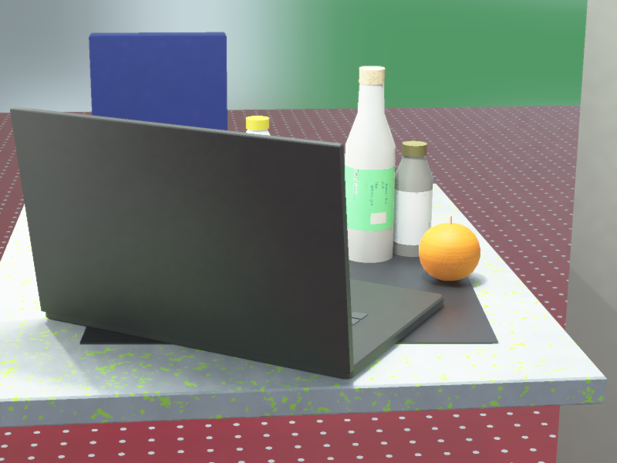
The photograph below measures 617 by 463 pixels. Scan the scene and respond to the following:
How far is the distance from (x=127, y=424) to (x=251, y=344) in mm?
1455

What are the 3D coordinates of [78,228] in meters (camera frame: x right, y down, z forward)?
(-0.229, -0.003, 1.241)

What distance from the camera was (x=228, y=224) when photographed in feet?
3.78

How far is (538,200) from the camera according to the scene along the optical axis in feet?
14.41

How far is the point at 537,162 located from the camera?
195.69 inches

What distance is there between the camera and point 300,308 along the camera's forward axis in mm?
1151

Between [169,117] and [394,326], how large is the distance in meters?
2.49

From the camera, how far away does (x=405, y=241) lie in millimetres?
1530

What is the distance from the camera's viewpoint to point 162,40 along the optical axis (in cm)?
360.3

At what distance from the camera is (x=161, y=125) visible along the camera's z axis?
1.15m

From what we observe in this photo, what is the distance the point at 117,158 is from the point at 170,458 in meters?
1.35

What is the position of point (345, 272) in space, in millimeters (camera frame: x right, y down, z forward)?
(33, 36, 1113)

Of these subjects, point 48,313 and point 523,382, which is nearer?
point 523,382

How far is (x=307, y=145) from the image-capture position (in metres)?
1.08

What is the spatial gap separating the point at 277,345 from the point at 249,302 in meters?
0.05

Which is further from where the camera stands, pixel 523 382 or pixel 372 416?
pixel 372 416

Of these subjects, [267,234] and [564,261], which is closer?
[267,234]
